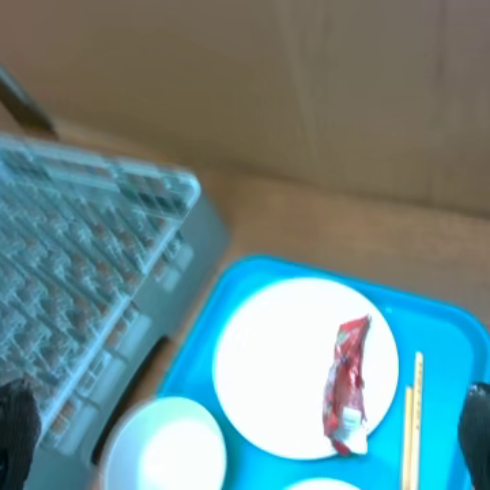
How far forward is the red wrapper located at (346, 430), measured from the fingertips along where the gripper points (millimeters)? 223 mm
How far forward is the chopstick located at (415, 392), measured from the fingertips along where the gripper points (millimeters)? 246 mm
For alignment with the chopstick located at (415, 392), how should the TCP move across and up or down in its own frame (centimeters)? 15.6 cm to the right / 22.7 cm down
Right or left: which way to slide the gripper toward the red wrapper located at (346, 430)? right
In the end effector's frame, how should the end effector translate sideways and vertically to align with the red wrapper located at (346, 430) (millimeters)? 89 mm to the right / 251 mm down
